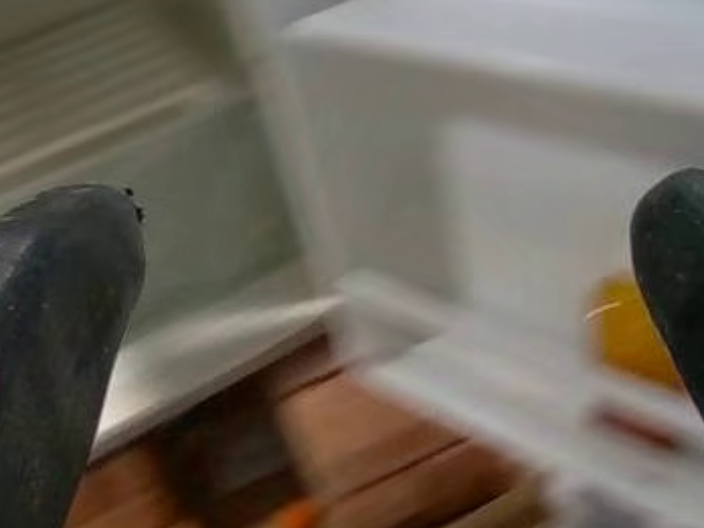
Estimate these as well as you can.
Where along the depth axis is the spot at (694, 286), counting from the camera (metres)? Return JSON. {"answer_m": 0.089}
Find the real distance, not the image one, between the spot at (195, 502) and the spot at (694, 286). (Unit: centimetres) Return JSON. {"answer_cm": 90.7}
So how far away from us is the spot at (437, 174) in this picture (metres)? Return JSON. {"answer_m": 0.590}
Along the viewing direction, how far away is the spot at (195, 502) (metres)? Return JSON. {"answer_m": 0.934}
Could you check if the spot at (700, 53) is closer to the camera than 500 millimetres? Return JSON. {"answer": true}
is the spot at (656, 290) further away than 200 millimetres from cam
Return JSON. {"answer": false}
